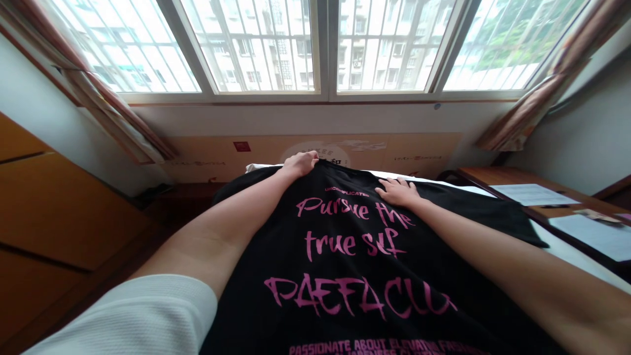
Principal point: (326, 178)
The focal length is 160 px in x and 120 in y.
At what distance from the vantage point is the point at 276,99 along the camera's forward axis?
1.028 meters

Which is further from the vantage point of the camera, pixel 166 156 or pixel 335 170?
pixel 166 156

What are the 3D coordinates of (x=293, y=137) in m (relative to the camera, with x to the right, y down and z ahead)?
(-0.244, -0.403, 1.162)

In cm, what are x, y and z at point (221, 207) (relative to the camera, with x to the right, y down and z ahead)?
(-14.1, 5.2, 21.1)

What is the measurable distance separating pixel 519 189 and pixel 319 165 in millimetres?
1248

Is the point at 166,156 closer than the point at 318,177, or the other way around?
the point at 318,177

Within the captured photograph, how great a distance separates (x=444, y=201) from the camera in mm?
418

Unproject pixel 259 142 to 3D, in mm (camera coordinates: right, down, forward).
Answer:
(-502, -351, 1174)

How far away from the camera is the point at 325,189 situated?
0.423 metres

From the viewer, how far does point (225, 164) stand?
1253mm

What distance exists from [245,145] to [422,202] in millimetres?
1238

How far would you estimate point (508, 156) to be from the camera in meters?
1.389

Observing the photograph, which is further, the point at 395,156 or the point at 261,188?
the point at 395,156

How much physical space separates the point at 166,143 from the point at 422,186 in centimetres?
165.3

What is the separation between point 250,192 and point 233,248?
10.5 centimetres

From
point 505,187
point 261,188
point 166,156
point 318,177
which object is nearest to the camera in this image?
point 261,188

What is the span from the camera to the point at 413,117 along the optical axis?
1.125m

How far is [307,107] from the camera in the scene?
1085 millimetres

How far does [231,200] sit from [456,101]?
1.509m

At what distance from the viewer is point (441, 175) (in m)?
1.338

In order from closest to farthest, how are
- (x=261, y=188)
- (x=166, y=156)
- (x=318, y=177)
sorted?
(x=261, y=188)
(x=318, y=177)
(x=166, y=156)

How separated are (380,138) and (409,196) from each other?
0.972m

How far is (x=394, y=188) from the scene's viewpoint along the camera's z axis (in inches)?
17.31
